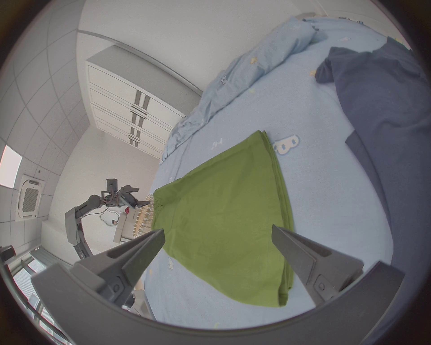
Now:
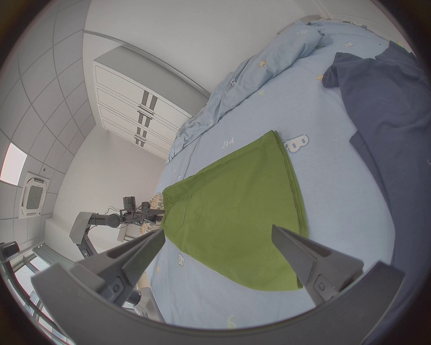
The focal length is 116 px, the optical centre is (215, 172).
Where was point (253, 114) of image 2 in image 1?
[243, 113]
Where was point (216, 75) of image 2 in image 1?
[210, 73]
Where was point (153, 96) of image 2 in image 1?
[146, 96]
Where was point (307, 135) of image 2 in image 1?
[297, 136]
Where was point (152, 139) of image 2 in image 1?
[146, 139]
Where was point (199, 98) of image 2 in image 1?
[193, 97]
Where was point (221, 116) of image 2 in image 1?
[212, 115]
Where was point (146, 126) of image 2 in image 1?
[140, 126]
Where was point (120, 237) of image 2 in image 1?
[116, 238]
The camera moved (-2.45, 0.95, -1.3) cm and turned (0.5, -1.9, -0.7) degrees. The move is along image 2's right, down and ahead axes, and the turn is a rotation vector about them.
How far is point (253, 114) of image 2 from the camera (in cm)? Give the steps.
Match in image 1: (243, 113)
Lens distortion: too large to triangulate
Depth ≈ 33.9 cm
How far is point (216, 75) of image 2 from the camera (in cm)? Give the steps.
Match in image 1: (210, 73)
Lens distortion: too large to triangulate
Depth ≈ 119.7 cm
